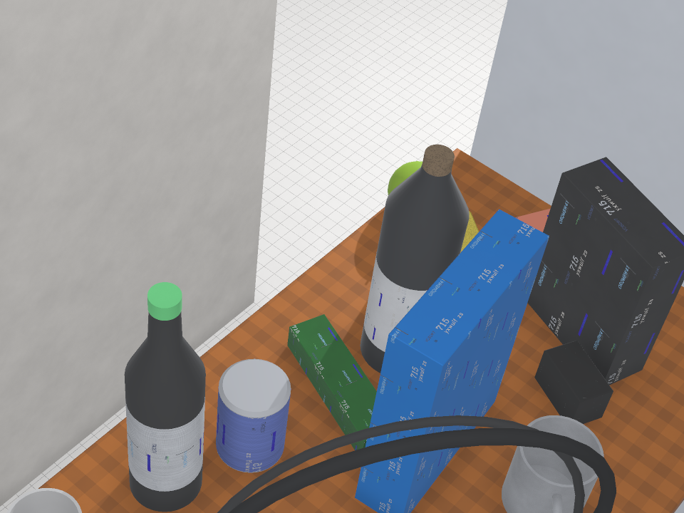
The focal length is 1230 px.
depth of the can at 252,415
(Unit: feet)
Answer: 4.0
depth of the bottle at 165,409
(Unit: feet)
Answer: 3.7
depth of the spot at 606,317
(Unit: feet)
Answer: 4.5
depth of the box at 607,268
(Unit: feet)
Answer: 4.4
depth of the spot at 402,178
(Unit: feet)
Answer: 5.1
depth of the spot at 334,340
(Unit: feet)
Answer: 4.6
